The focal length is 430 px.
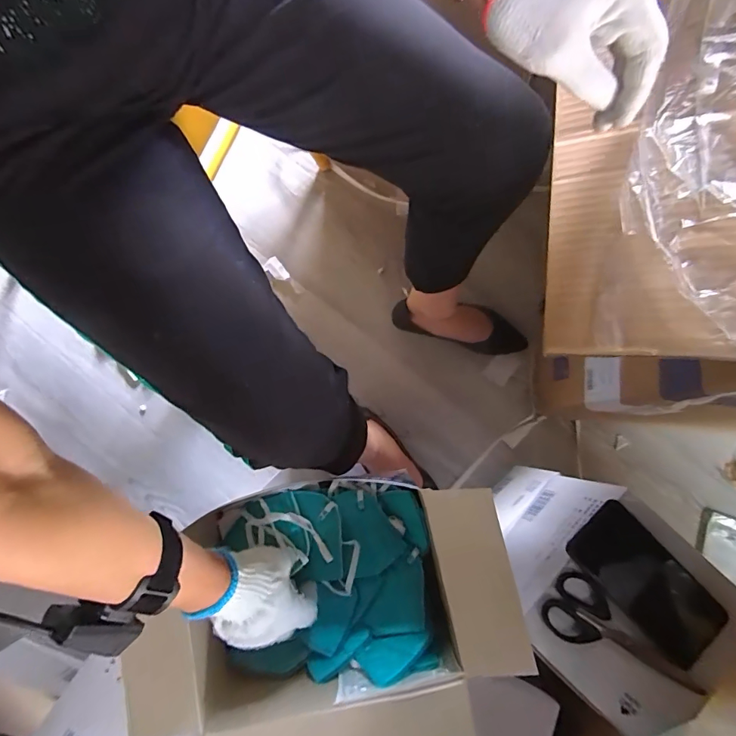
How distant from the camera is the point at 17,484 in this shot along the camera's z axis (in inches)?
9.73

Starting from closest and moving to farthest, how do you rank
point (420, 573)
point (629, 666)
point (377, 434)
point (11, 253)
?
point (11, 253), point (629, 666), point (420, 573), point (377, 434)

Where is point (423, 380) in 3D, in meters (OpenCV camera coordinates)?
(0.109, 0.024, 0.838)

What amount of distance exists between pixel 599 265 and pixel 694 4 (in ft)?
0.730

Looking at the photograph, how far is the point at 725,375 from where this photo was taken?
386 millimetres

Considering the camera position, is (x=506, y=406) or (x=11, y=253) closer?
(x=11, y=253)

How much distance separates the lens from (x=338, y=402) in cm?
39.5

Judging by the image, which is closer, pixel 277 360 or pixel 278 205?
pixel 277 360

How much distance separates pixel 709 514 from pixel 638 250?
745 mm

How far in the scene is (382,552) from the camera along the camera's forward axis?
533mm

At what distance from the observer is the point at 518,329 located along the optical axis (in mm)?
843

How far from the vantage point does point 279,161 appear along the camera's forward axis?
35.74 inches

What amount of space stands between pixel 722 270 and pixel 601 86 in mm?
155

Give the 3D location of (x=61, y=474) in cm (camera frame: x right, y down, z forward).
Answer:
(-19.8, 6.9, 27.6)

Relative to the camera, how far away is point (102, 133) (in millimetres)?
348

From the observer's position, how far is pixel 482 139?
381 millimetres

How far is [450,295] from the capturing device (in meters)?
0.740

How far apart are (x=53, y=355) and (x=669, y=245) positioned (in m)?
1.005

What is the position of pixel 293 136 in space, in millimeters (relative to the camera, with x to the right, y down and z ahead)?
(-78, -243, 448)

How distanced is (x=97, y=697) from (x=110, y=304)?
0.474 meters

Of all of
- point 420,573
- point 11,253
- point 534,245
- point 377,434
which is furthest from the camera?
point 534,245

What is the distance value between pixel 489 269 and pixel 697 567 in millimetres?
599

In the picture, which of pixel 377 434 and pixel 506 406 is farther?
pixel 506 406
